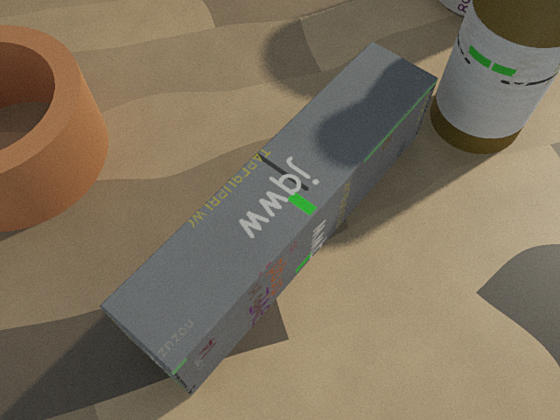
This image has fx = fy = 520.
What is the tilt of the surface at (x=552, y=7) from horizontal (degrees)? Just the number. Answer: 64
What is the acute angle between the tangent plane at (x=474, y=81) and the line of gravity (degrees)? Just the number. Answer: 0
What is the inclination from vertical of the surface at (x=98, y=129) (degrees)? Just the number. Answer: 0
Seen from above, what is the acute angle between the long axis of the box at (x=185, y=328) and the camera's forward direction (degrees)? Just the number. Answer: 40
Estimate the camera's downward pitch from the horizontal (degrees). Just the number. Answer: 61
